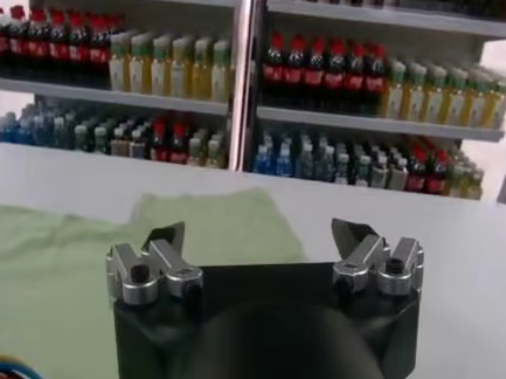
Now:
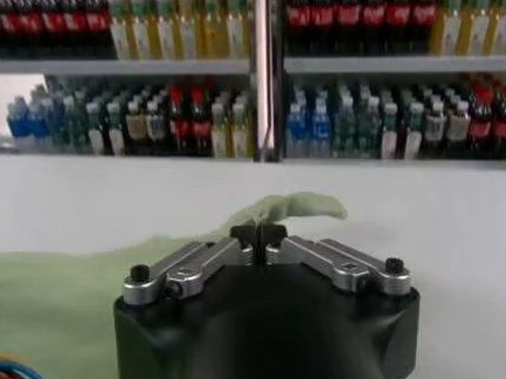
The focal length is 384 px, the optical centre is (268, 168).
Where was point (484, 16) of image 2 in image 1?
[420, 92]
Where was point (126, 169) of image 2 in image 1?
[137, 165]
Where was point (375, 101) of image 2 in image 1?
[331, 150]
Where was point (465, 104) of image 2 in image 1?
[404, 160]
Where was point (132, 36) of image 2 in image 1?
[127, 72]
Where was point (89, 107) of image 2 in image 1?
[78, 128]
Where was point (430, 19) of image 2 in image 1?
[378, 88]
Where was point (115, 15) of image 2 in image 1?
[115, 52]
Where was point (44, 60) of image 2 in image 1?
[43, 82]
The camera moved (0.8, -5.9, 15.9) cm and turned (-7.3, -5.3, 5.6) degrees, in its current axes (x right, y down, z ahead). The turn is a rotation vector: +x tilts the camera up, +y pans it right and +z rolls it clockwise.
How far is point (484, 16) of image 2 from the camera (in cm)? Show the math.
Match in image 1: (420, 92)
Lens distortion: small
Corrected for the turn = (420, 92) rotated by (7.3, 5.3, -5.6) degrees = (458, 17)
Parallax in x = 458 - 484 = -26 px
Pixels from centre = 458 - 268 = 190 px
Depth = (focal length * move right - pixels from centre * move ahead) / parallax = (384 * 0.8 - 190 * 15.9) / (-26) = (307.2 - 3021) / (-26) = -2713.8 / (-26) = 104.4 cm
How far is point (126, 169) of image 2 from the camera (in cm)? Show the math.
Match in image 1: (137, 165)
Lens distortion: small
Corrected for the turn = (137, 165) rotated by (7.3, 5.3, -5.6) degrees = (173, 127)
Parallax in x = 173 - 126 = 47 px
Pixels from centre = 173 - 268 = -95 px
Depth = (focal length * move right - pixels from centre * move ahead) / parallax = (384 * 0.8 - (-95) * 15.9) / 47 = (307.2 - (-1510.5)) / 47 = 1817.7 / 47 = 38.7 cm
